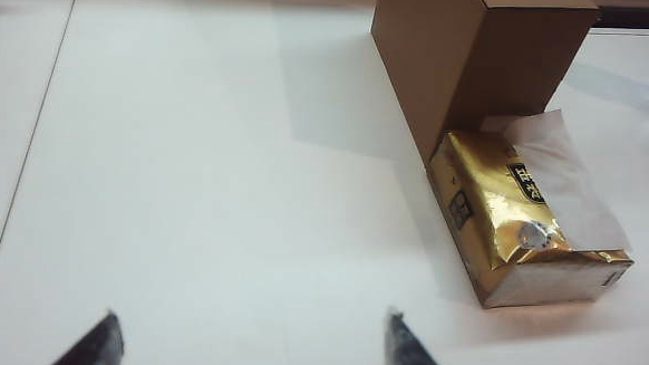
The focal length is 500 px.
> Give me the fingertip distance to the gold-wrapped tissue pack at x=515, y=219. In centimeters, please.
32.3 cm
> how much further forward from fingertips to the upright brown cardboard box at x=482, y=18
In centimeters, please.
30.3 cm
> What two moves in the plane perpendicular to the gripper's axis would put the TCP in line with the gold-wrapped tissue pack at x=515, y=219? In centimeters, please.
16.3 cm right; 15.7 cm down
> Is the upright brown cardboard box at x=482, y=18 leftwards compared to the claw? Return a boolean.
False
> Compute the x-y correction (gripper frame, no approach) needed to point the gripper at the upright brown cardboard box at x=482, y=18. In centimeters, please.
13.9 cm right; 2.9 cm down
